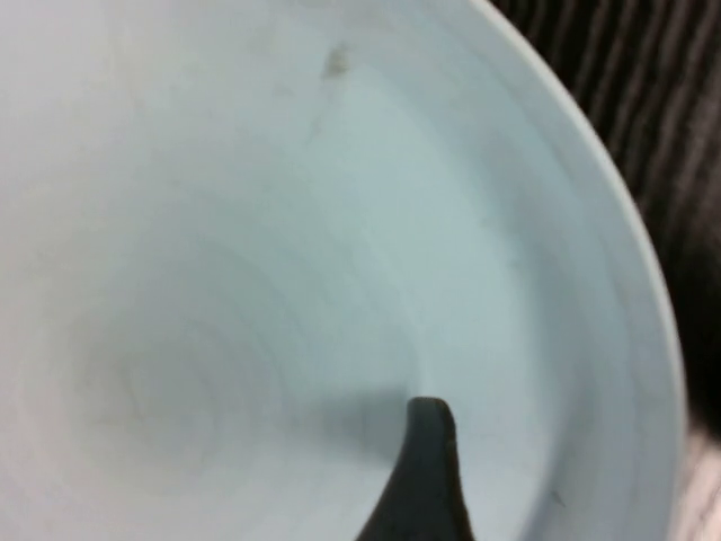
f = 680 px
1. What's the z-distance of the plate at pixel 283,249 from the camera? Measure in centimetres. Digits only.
12.9
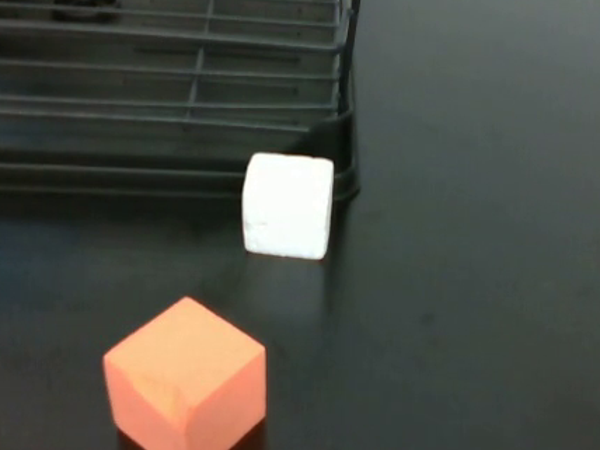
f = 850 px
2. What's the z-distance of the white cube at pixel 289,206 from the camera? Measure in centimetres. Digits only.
38.2
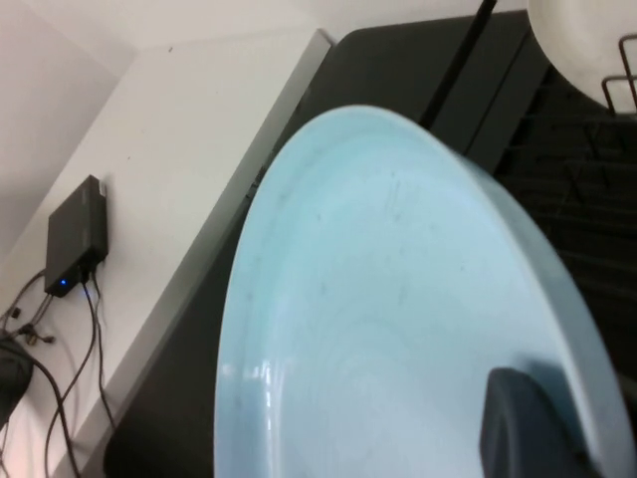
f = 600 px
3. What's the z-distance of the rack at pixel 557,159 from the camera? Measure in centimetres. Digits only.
46.6
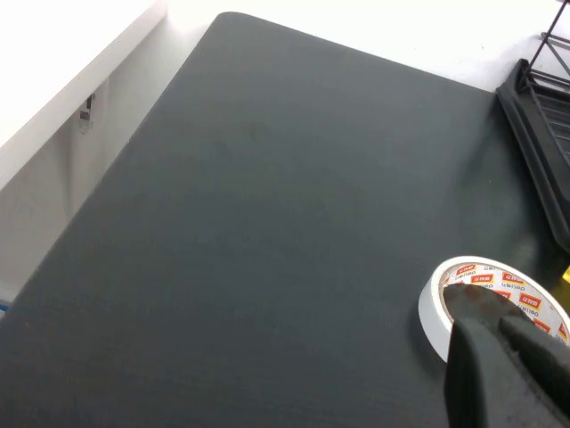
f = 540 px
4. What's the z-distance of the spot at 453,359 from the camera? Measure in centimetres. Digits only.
11.0
